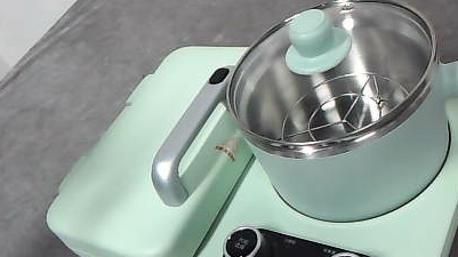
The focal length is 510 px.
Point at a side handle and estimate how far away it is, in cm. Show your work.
Location: (170, 190)
Opposite edges: (162, 200), (204, 84)
Span in the image = sqrt((204 - 162)^2 + (200 - 84)^2) = 123 px
True span ≈ 10.9 cm
Depth = focal length * true span / span in the image = 510 * 10.9 / 123 = 45.2 cm
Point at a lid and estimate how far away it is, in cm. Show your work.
Location: (336, 75)
Opposite edges: (238, 121), (432, 30)
Span in the image = sqrt((432 - 238)^2 + (121 - 30)^2) = 214 px
True span ≈ 15.0 cm
Depth = focal length * true span / span in the image = 510 * 15.0 / 214 = 35.7 cm
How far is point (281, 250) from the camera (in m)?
0.399
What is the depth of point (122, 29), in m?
0.884
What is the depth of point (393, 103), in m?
0.354
